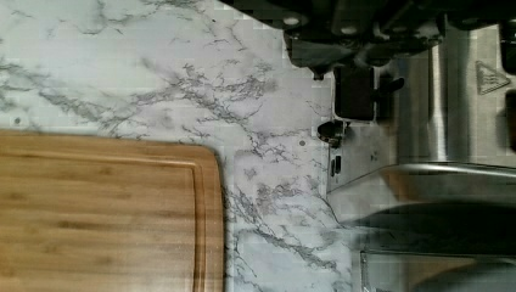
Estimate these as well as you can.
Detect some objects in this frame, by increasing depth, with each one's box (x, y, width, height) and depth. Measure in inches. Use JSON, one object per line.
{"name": "stainless steel appliance", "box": [329, 26, 187, 198], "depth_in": 8.7}
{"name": "wooden cutting board", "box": [0, 130, 224, 162], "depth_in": 13.7}

